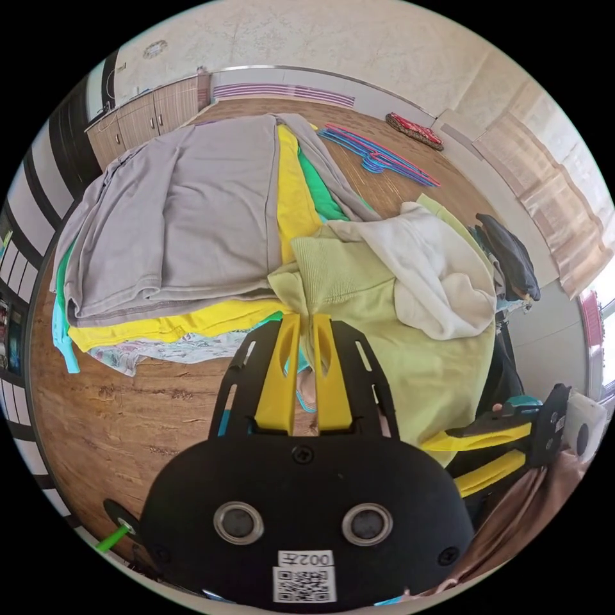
What's the camera depth reading for the spot at pixel (349, 389)? Use a full sentence.
The spot at pixel (349, 389) appears at a camera distance of 7.2 cm.
How much distance separates the camera from the spot at pixel (172, 405)? Use a full sentence.
Judging by eye, the spot at pixel (172, 405) is 58.8 cm from the camera.
Which is at less depth: the spot at pixel (324, 438) or the spot at pixel (256, 202)? Use a full sentence.
Comparing how far the spot at pixel (324, 438) and the spot at pixel (256, 202) are from the camera, the nearer is the spot at pixel (324, 438).
